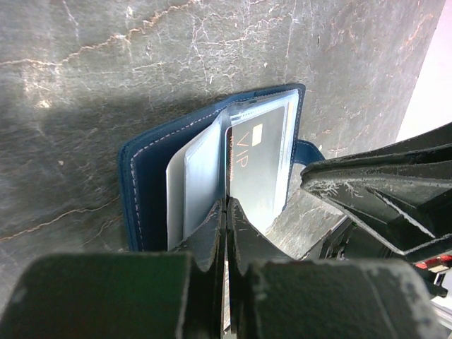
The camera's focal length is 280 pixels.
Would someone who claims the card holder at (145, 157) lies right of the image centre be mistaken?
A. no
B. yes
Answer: B
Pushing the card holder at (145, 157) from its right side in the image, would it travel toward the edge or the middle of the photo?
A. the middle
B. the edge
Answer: B
